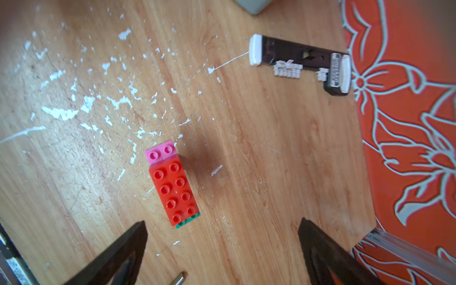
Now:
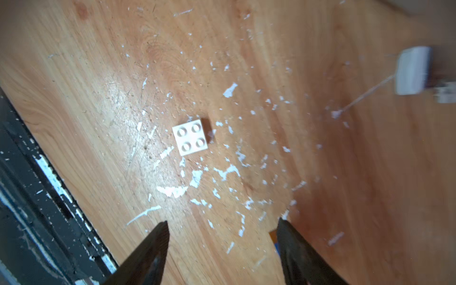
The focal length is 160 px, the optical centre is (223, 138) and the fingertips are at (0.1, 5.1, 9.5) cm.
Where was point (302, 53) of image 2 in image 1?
[184, 21]
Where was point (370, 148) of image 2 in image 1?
[237, 100]
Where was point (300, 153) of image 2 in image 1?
[184, 95]
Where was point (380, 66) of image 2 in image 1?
[238, 44]
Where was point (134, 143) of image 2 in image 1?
[19, 60]
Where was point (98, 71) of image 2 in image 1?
out of view
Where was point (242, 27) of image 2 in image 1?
out of view
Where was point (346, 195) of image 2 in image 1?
[222, 135]
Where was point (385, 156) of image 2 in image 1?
[247, 107]
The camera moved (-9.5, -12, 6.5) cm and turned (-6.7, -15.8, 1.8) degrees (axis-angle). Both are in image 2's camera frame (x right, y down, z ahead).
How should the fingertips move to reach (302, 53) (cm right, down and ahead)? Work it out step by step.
Same point in image 1: (184, 21)
Lens distortion: small
Corrected for the turn = (184, 21) rotated by (6.7, 15.8, -1.8) degrees = (223, -5)
Parallax in x = 223 − 302 = -79 px
Pixels from centre = 223 − 223 = 0 px
Depth = (focal length × move right − pixels from centre × move ahead) ÷ parallax = (160 × (-9.5) − 0 × 6.5) ÷ (-79) = (-1520 − 0) ÷ (-79) = -1520 ÷ (-79) = 19.2 cm
Right of the camera ≈ 9.6 cm
Down from the camera ≈ -9.6 cm
Offset = (right, down, depth) − fingertips = (9.6, -9.6, 19.2) − (0.1, 5.1, 9.5) = (9.5, -14.7, 9.7) cm
Between the fingers? no
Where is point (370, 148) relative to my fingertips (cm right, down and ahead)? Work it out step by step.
Same point in image 1: (237, 100)
Lens distortion: small
Corrected for the turn = (237, 100) rotated by (6.7, 15.8, -1.8) degrees = (284, 75)
Parallax in x = 284 − 370 = -86 px
Pixels from centre = 284 − 223 = 61 px
Depth = (focal length × move right − pixels from centre × move ahead) ÷ parallax = (160 × (-9.5) − 61 × 6.5) ÷ (-86) = (-1520 − 396.5) ÷ (-86) = -1916.5 ÷ (-86) = 22.3 cm
Right of the camera = (x − centre x) × depth ÷ focal length = (370 − 223) × 22.3 ÷ 160 = 20.5 cm
Down from the camera = (y − centre y) × depth ÷ focal length = (148 − 138) × 22.3 ÷ 160 = 1.4 cm
Offset = (right, down, depth) − fingertips = (20.5, 1.4, 22.3) − (0.1, 5.1, 9.5) = (20.4, -3.7, 12.8) cm
Between the fingers? no
